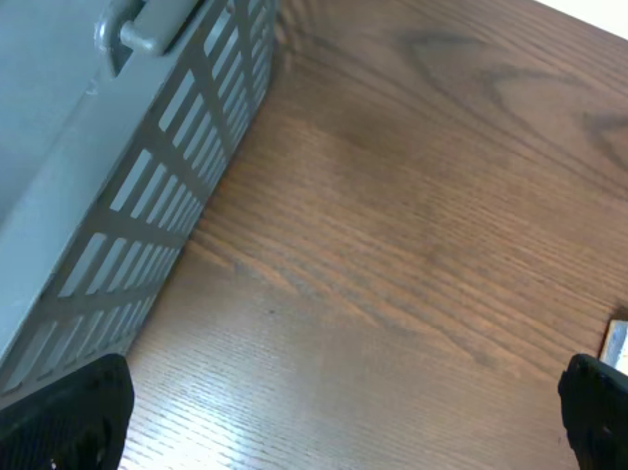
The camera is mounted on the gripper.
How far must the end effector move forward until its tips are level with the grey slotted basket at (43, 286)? about 3.7 centimetres
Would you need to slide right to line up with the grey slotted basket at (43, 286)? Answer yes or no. no
